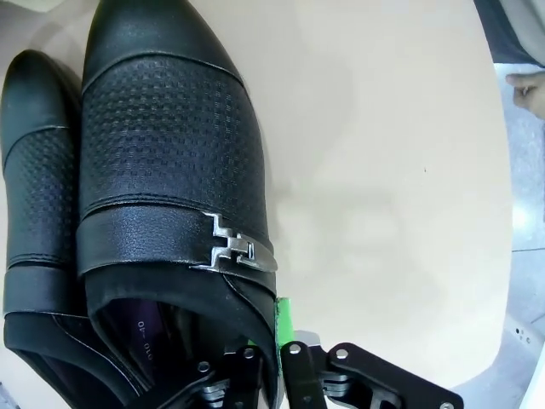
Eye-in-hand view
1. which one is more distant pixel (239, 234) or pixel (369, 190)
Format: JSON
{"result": "pixel (369, 190)"}
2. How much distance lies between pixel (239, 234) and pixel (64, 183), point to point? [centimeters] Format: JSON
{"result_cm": 10.0}
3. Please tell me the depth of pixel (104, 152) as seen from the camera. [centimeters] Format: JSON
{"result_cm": 10.1}
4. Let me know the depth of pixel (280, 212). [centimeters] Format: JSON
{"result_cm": 19.0}
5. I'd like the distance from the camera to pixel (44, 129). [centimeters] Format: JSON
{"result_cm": 13.2}
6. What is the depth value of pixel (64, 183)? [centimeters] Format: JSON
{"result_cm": 13.2}
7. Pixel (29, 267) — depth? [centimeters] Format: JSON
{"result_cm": 11.1}
